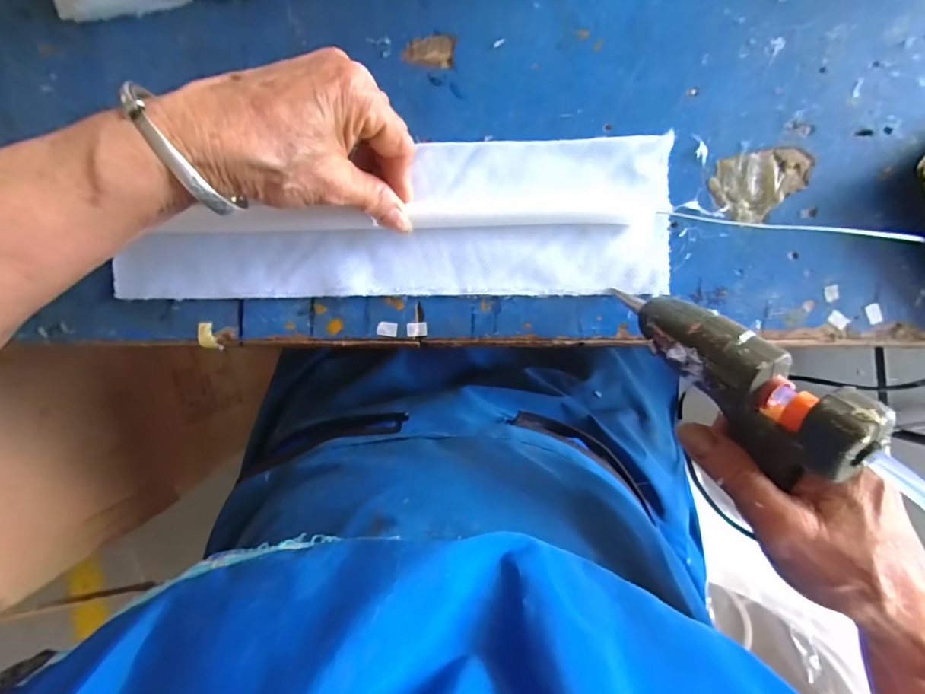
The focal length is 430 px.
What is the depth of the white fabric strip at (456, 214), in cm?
26.1
